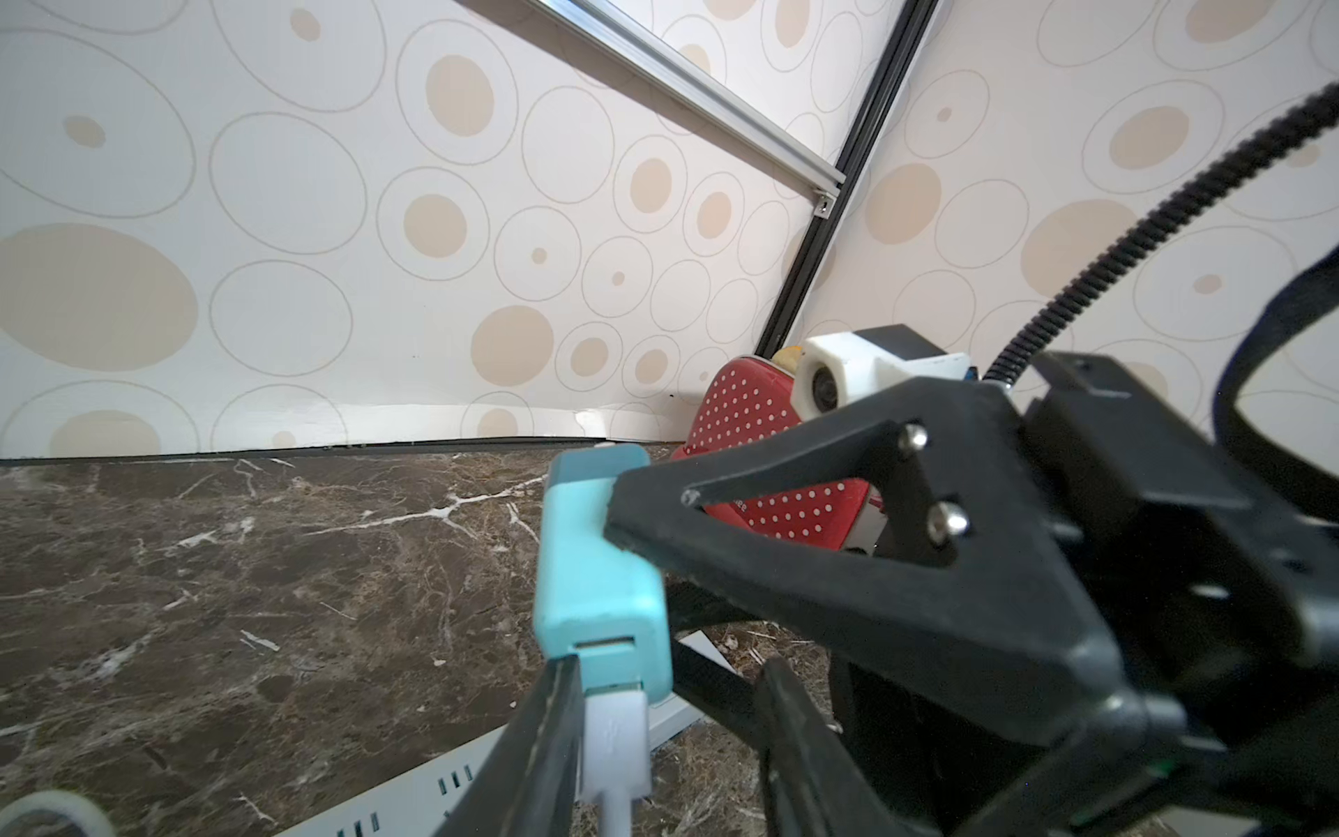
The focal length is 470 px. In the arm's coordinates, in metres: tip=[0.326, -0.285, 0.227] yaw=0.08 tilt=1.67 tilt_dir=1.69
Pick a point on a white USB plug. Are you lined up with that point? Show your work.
White USB plug: at (616, 745)
Going straight down, the gripper lands at: (664, 683)
Offset right in the image: about -0.007 m
Offset up in the image: about -0.007 m
Image right, in the arm's axes = (cos(yaw), sin(yaw)) = (cos(0.08), sin(0.08)) = (0.997, 0.080)
Image up, in the arm's axes = (-sin(yaw), cos(yaw)) = (-0.080, 0.997)
Move = offset right * image right + offset up * image up = -0.007 * (0.997, 0.080) + (-0.007) * (-0.080, 0.997) = (-0.006, -0.008) m
New position = tip + move = (0.326, -0.285) + (-0.006, -0.008) = (0.320, -0.293) m
Distance to move = sqrt((-0.006)^2 + (-0.008)^2) = 0.010 m
Lined up (within 0.02 m)? 0.010 < 0.02, so yes
